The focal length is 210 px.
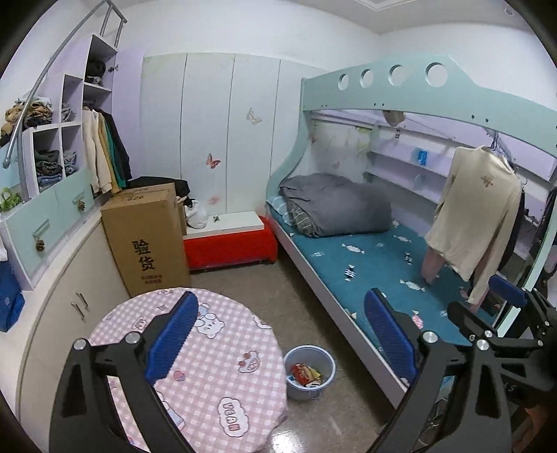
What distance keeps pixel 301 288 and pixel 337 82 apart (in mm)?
1586

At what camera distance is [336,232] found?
5.165ft

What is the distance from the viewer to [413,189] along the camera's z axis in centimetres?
162.9

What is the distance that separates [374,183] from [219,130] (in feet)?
5.789

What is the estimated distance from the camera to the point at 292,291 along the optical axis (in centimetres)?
166.6

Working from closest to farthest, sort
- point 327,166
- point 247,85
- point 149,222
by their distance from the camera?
1. point 149,222
2. point 247,85
3. point 327,166

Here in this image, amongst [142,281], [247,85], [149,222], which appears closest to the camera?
[149,222]

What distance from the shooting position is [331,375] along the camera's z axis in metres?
0.791

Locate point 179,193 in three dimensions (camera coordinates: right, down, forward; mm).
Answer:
(-769, -300, 1488)

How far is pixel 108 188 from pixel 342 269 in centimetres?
156.5

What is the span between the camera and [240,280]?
1748mm

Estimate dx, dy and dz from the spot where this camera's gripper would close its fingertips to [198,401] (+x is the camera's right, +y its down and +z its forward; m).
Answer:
(-0.174, 0.326, 0.199)

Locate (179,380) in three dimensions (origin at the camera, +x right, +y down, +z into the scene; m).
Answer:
(-0.232, 0.338, 0.365)

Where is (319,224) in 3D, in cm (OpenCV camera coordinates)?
(28.1, -6.2, 150.5)

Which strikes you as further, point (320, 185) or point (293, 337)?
point (320, 185)

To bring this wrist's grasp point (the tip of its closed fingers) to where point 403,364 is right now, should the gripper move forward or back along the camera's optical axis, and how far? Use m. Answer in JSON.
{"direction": "back", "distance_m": 0.063}

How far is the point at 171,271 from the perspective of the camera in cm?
124.4

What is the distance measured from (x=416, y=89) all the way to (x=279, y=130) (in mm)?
1306

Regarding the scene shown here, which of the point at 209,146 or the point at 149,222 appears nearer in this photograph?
the point at 149,222

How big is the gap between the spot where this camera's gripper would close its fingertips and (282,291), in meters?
1.596

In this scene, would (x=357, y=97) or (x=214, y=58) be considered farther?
(x=214, y=58)

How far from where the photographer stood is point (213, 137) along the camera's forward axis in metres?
1.607

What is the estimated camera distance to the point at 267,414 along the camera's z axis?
325mm

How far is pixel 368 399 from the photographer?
84.8 cm

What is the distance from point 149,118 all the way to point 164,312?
61.92 inches

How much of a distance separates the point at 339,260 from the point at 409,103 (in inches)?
39.83

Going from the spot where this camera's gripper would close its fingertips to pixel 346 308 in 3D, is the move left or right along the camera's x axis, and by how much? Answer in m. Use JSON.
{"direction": "right", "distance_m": 0.328}
